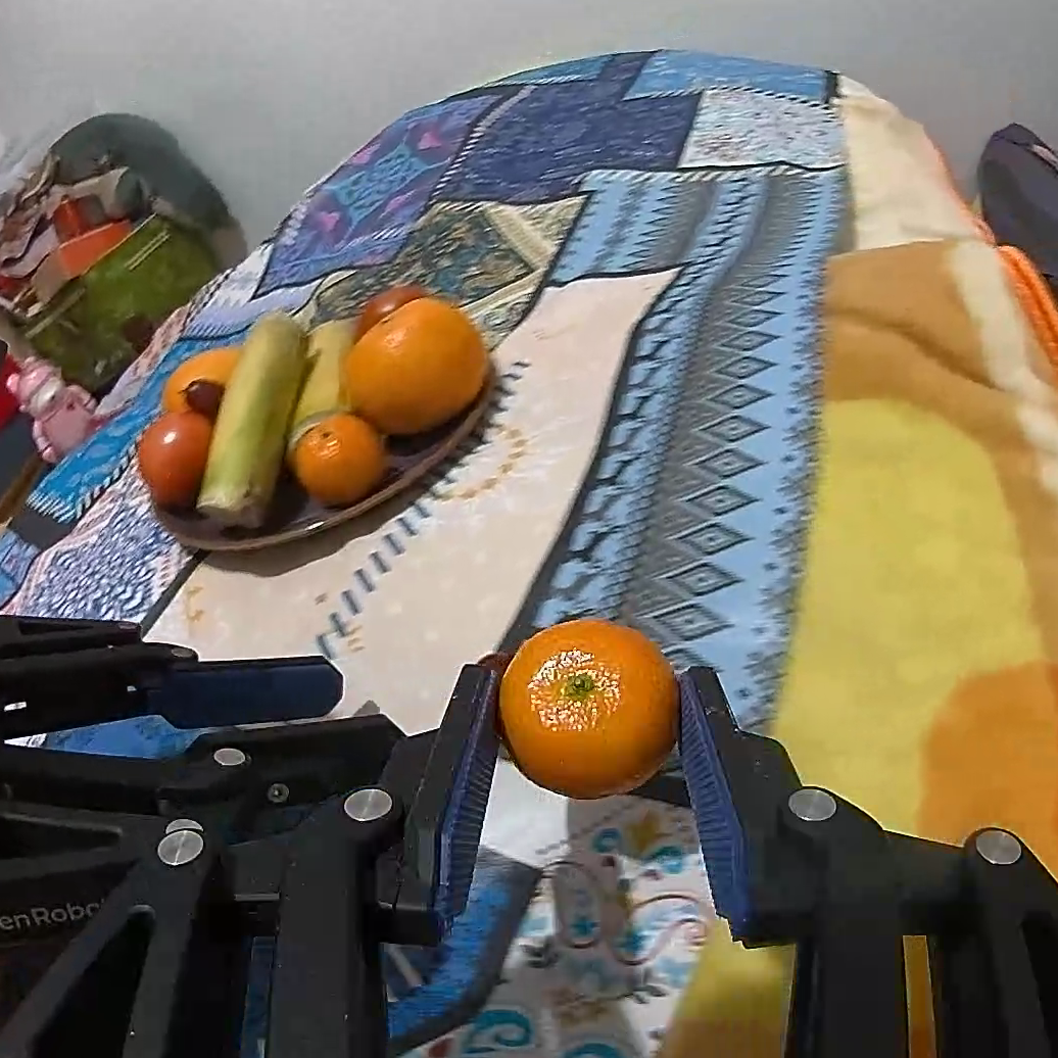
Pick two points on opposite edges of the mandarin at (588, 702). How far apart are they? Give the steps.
Actual span: about 3.3 cm
Edges: (588, 619), (588, 799)
Apparent span = 799 - 619 = 180 px
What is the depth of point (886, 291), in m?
0.210
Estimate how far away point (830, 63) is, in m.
0.997
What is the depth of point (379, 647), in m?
0.206
